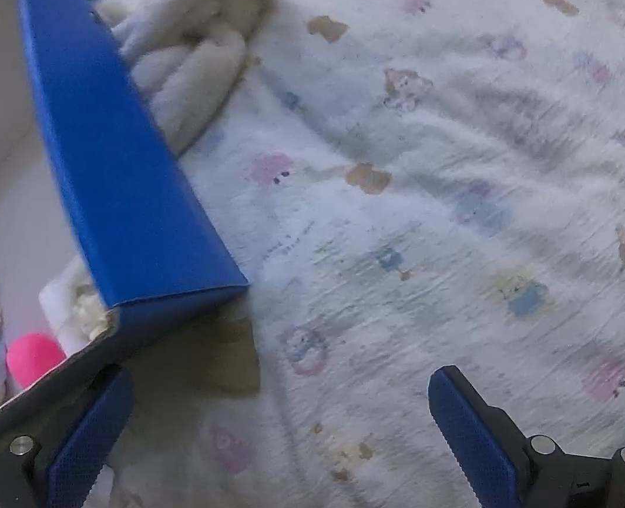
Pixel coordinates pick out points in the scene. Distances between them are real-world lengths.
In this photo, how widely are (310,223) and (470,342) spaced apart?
9.8cm

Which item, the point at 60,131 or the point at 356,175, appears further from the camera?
the point at 356,175

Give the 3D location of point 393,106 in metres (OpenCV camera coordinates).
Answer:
(0.046, -0.082, 0.186)

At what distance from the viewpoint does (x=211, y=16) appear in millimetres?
201

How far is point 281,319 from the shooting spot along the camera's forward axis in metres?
0.171

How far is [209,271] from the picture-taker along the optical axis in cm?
14.6

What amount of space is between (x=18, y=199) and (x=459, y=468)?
1.145ft

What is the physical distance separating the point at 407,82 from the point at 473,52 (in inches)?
1.89

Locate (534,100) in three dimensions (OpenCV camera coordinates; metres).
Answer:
(0.123, -0.084, 0.157)

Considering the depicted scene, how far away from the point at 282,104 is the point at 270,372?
0.518 ft

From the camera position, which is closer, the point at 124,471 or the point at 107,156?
the point at 107,156

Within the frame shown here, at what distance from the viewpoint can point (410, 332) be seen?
0.157 metres

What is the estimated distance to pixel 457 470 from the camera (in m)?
0.133

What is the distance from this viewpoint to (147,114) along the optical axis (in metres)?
0.182

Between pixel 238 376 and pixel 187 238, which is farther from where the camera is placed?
pixel 238 376

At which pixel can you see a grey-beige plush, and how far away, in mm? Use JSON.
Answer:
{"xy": [209, 36], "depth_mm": 209}

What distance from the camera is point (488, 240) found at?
6.11 inches

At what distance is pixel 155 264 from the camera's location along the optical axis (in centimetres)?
10.6
